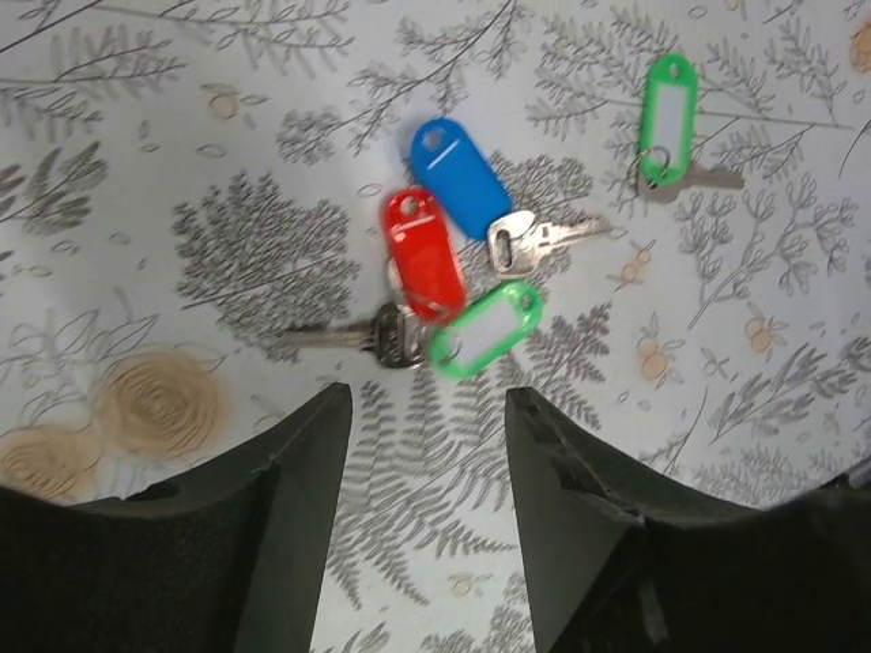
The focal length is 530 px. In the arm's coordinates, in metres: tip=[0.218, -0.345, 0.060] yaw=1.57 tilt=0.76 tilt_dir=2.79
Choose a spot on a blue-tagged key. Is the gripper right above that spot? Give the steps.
Blue-tagged key: pixel (462, 177)
Where the gripper would land: (388, 363)
Gap right in the picture ~ 0.025 m
Gap up in the picture ~ 0.065 m
Picture right, in the arm's axes = (cos(yaw), sin(yaw)) = (cos(1.57), sin(1.57)) = (0.001, 1.000)
Picture up, in the arm's axes = (-sin(yaw), cos(yaw)) = (-1.000, 0.001)
Move = gap right * picture right + gap up * picture up = 0.025 * (0.001, 1.000) + 0.065 * (-1.000, 0.001) = (-0.065, 0.025) m
Target = tip + move = (0.218, -0.345) + (-0.065, 0.025) = (0.153, -0.320) m
Distance to move = sqrt((-0.065)**2 + 0.025**2) = 0.070 m
Lined up (within 0.02 m)? 0.070 >= 0.02, so no
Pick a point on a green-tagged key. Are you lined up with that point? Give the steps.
Green-tagged key: pixel (485, 328)
Where the gripper would land: (388, 363)
Gap right in the picture ~ 0.037 m
Gap up in the picture ~ 0.011 m
Picture right, in the arm's axes = (cos(yaw), sin(yaw)) = (cos(1.57), sin(1.57)) = (0.001, 1.000)
Picture up, in the arm's axes = (-sin(yaw), cos(yaw)) = (-1.000, 0.001)
Move = gap right * picture right + gap up * picture up = 0.037 * (0.001, 1.000) + 0.011 * (-1.000, 0.001) = (-0.011, 0.037) m
Target = tip + move = (0.218, -0.345) + (-0.011, 0.037) = (0.207, -0.308) m
Distance to move = sqrt((-0.011)**2 + 0.037**2) = 0.039 m
Lined up (within 0.02 m)? 0.039 >= 0.02, so no
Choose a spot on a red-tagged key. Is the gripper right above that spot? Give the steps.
Red-tagged key: pixel (423, 252)
Where the gripper would land: (388, 363)
Gap right in the picture ~ 0.012 m
Gap up in the picture ~ 0.040 m
Picture right, in the arm's axes = (cos(yaw), sin(yaw)) = (cos(1.57), sin(1.57)) = (0.001, 1.000)
Picture up, in the arm's axes = (-sin(yaw), cos(yaw)) = (-1.000, 0.001)
Move = gap right * picture right + gap up * picture up = 0.012 * (0.001, 1.000) + 0.040 * (-1.000, 0.001) = (-0.040, 0.012) m
Target = tip + move = (0.218, -0.345) + (-0.040, 0.012) = (0.178, -0.333) m
Distance to move = sqrt((-0.040)**2 + 0.012**2) = 0.042 m
Lined up (within 0.02 m)? 0.042 >= 0.02, so no
